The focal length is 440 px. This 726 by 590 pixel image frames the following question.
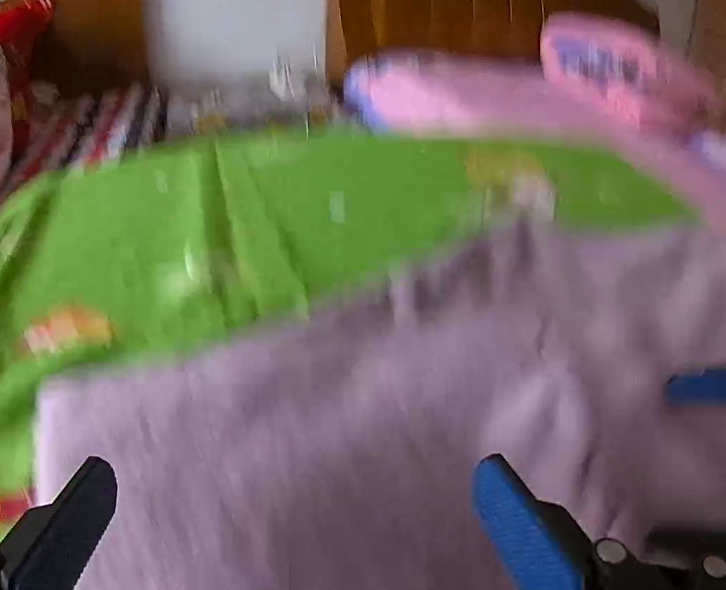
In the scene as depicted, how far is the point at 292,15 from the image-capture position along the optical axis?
4.110 feet

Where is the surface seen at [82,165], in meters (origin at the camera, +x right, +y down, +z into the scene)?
(-0.580, -0.296, 0.766)

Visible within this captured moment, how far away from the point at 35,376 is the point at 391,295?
0.195m

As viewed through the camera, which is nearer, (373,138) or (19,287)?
(19,287)

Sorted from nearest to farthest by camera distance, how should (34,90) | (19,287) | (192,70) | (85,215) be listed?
(19,287)
(85,215)
(34,90)
(192,70)

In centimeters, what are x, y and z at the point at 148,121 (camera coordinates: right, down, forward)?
(-52.8, -46.3, 96.9)

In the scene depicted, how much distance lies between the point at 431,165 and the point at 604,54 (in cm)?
129.0

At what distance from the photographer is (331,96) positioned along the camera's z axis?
1.210 metres

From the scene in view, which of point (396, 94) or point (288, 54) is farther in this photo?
point (288, 54)

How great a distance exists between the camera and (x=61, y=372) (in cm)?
18.4

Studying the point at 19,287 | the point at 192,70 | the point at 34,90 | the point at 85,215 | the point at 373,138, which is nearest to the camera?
the point at 19,287

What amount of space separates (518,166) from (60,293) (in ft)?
1.478

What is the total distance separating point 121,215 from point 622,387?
36.4 centimetres

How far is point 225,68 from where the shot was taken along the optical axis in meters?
1.297

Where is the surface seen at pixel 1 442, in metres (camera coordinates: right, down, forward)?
(-0.168, 0.066, 0.144)

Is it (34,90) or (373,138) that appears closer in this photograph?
(373,138)

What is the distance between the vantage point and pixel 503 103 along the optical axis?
997 millimetres

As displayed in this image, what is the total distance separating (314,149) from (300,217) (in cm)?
13.4

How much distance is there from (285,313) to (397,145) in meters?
0.281

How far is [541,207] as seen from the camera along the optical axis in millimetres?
384

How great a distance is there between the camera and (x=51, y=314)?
0.217m

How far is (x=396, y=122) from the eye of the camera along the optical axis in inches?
42.10

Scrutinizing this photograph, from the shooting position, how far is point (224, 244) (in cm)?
28.2
